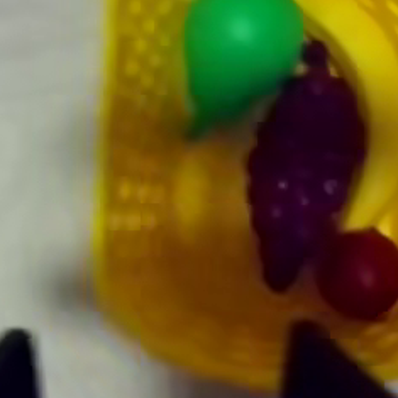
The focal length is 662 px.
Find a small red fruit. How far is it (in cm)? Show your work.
Pixel: (363, 271)
Edge pixels: (328, 249), (397, 301)
Size in the image = √((397 - 328)² + (301 - 249)²) = 86 px
Physical size ≈ 4.5 cm
Depth = focal length × physical size / size in the image = 662 × 4.5 / 86 = 34.6 cm
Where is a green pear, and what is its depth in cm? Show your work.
Pixel: (239, 39)
Edge pixels: (183, 56), (300, 56)
Size in the image = 300 - 183 = 117 px
Physical size ≈ 5.7 cm
Depth = focal length × physical size / size in the image = 662 × 5.7 / 117 = 32.3 cm
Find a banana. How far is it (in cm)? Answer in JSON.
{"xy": [381, 100], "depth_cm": 33.1}
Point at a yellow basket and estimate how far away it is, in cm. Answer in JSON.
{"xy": [139, 167], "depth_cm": 30.1}
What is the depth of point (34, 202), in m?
0.369
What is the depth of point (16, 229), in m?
0.369
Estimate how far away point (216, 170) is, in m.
0.359
